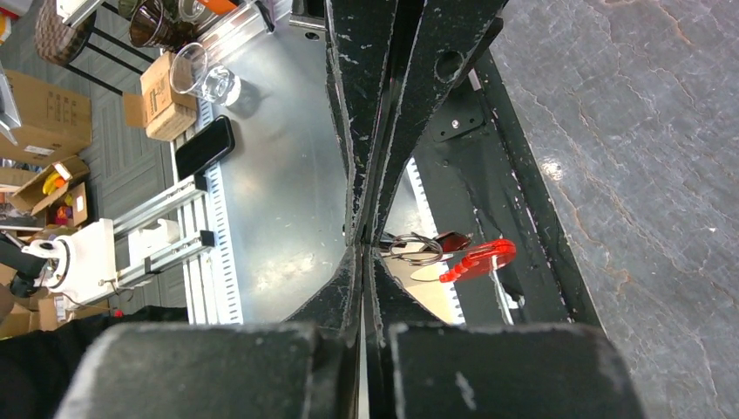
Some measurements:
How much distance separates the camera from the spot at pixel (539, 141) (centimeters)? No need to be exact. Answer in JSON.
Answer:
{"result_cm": 45}
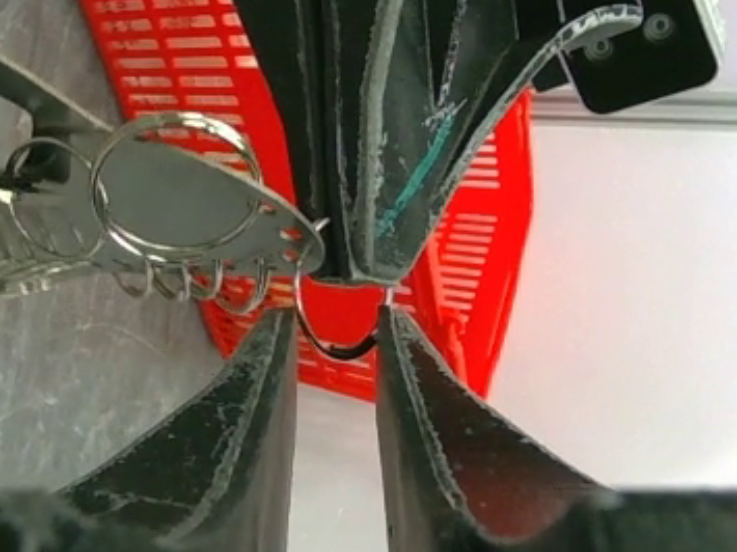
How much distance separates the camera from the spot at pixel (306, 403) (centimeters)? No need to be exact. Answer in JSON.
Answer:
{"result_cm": 94}
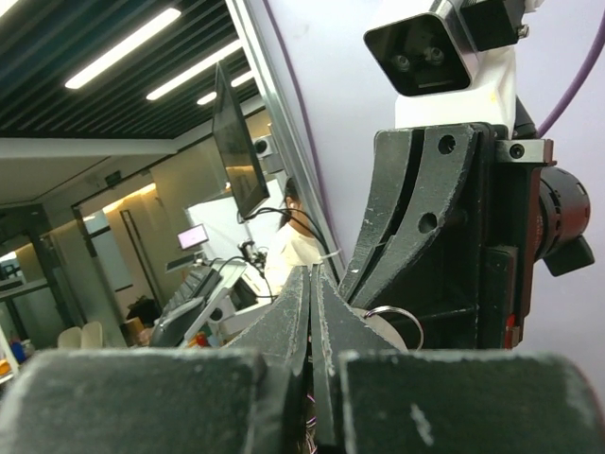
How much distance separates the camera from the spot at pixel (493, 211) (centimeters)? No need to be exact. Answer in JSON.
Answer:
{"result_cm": 17}
